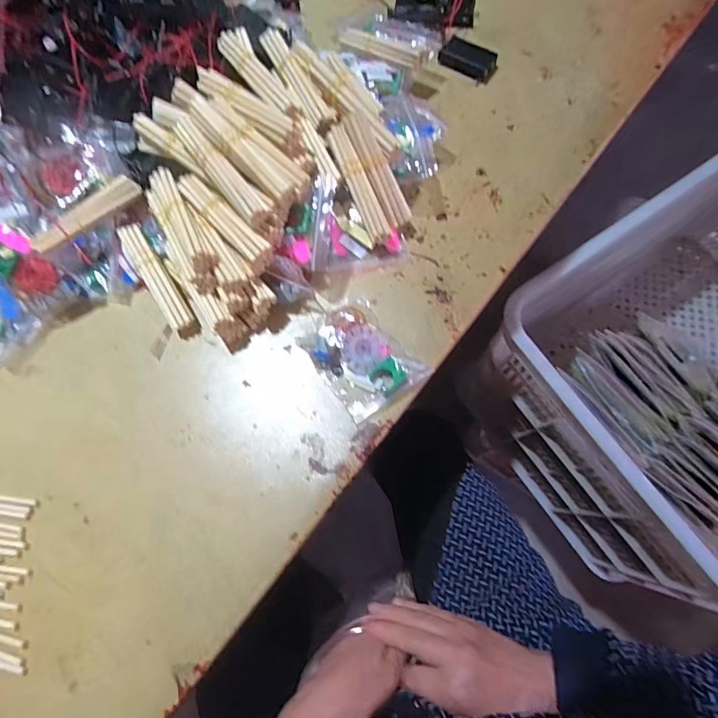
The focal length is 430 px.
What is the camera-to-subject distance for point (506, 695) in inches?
12.79

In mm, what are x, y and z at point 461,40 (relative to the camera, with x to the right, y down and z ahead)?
(114, -353, 474)

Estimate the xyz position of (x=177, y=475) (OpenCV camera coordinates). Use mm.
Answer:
(-151, 97, 357)

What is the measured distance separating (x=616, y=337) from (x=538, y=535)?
1.873ft

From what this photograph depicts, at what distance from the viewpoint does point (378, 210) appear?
1.265 ft

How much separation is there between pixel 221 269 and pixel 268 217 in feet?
0.192

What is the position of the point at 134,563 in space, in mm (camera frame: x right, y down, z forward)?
(-176, 160, 336)

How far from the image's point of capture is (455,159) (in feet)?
1.450

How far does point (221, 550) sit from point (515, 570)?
0.327 meters

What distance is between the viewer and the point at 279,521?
13.40 inches

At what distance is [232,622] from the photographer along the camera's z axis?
0.320 meters

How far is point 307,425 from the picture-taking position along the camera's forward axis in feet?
1.189

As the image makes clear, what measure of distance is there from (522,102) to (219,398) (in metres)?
0.439

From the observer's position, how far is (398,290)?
1.311ft

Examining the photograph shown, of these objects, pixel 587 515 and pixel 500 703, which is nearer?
pixel 500 703

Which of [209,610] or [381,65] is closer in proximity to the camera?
[209,610]

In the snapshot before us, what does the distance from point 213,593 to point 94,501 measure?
0.127 metres

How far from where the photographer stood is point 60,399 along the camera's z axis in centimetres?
38.4

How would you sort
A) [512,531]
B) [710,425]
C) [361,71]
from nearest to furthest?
1. [361,71]
2. [512,531]
3. [710,425]

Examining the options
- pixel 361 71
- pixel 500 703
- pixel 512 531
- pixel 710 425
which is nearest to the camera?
pixel 500 703

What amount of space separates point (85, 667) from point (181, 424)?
7.30 inches

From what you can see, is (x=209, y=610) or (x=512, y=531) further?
(x=512, y=531)

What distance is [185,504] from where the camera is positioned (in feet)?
1.148
